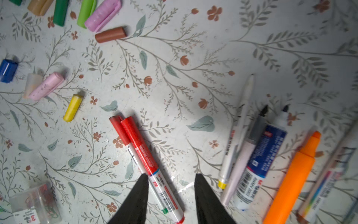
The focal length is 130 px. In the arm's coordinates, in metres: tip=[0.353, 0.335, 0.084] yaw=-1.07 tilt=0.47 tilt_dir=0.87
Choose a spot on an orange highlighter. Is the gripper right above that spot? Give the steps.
Orange highlighter: at (296, 174)
Going straight down, the gripper lands at: (181, 148)
Offset right in the image ≈ 0.126 m
Offset up in the image ≈ -0.016 m
Image right, in the arm's axes = (cos(yaw), sin(yaw)) = (cos(-1.07), sin(-1.07)) = (0.480, -0.877)
Image up, in the arm's axes = (-sin(yaw), cos(yaw)) = (0.877, 0.480)
Move = offset right × image right + offset up × image up = 0.126 × (0.480, -0.877) + (-0.016) × (0.877, 0.480) = (0.046, -0.118) m
New position = tip + move = (0.353, 0.335) + (0.046, -0.118) = (0.399, 0.217) m
Distance to move = √(0.046² + (-0.118)²) = 0.127 m
Lined up (within 0.02 m)? 0.127 ≥ 0.02, so no
